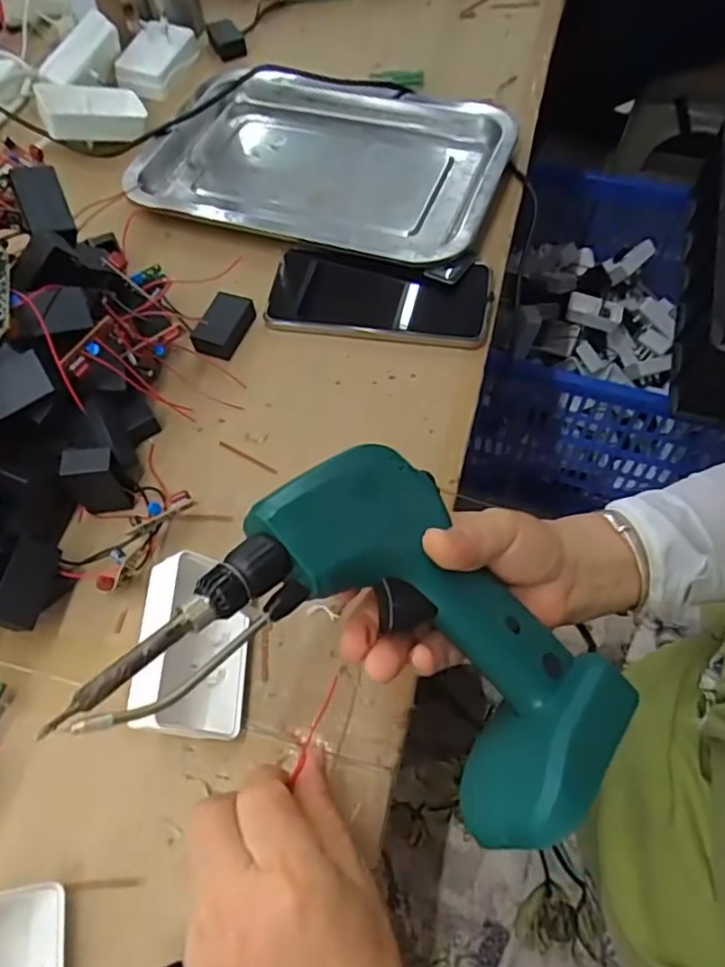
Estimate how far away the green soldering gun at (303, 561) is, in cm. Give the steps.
Endpoints: (86, 682), (592, 807)
Real span ≈ 21.9 cm
Span in the image = sqrt((592 - 86)^2 + (807 - 682)^2) = 521 px
Focal length ≈ 620 px
Distance from the camera = focal length * real span / span in the image = 620 * 21.9 / 521 = 26.1 cm
